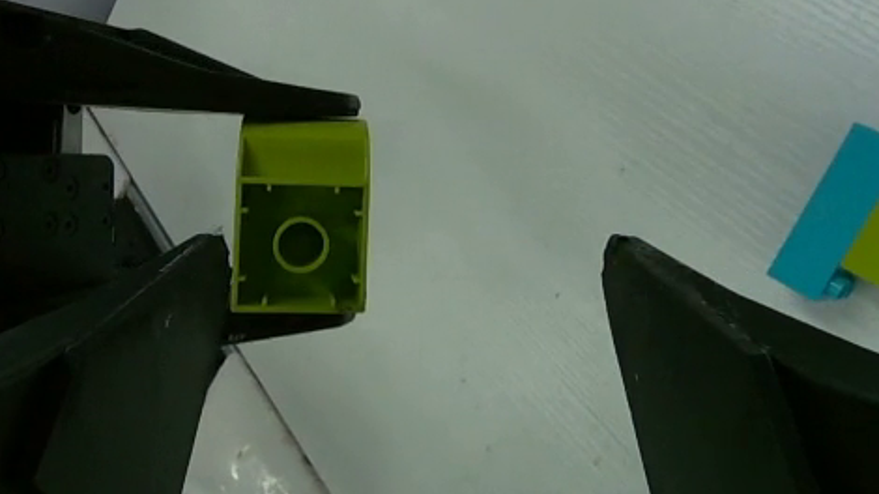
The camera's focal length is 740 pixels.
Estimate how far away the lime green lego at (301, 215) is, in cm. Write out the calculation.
Real size ≈ 4.5 cm
Edge pixels: (298, 311), (304, 122)
Size in pixels = sqrt((304 - 298)^2 + (311 - 122)^2) = 189 px
Distance = focal length * real size / size in pixels = 740 * 4.5 / 189 = 17.6 cm
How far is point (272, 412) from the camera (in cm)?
47.8
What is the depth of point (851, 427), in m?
0.06
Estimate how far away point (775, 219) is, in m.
0.30
